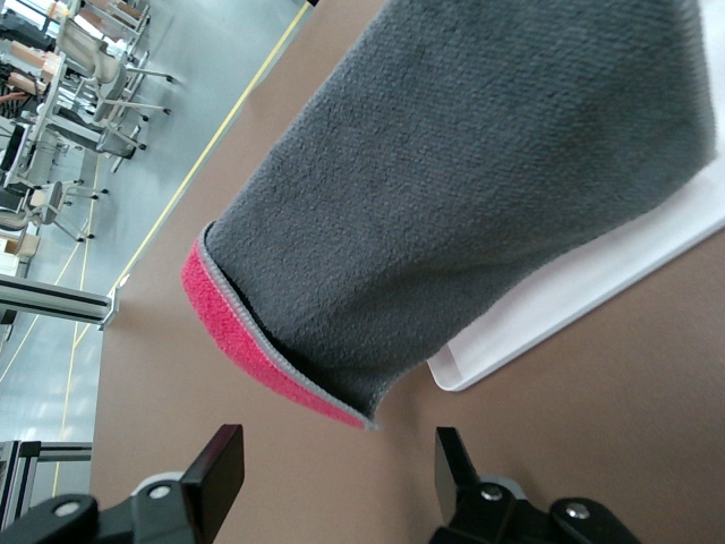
gripper aim correction toward the cloth at (487, 135): 0.05 m right; 0.11 m up
range to the cloth at (487, 135): 0.14 m
